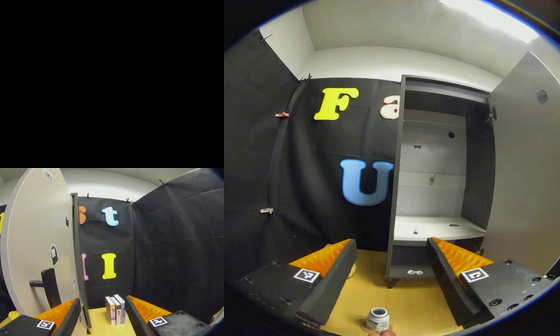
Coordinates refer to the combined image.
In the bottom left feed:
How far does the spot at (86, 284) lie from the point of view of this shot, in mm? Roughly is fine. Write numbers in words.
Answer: two hundred sixty millimetres
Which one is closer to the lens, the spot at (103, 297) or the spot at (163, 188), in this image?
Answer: the spot at (163, 188)
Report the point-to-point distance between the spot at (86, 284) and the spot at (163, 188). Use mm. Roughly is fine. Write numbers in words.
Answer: three hundred fifty-three millimetres
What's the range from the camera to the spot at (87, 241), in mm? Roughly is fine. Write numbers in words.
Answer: two hundred sixty-six millimetres
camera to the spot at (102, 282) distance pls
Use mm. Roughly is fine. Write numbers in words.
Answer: two hundred seventy-six millimetres
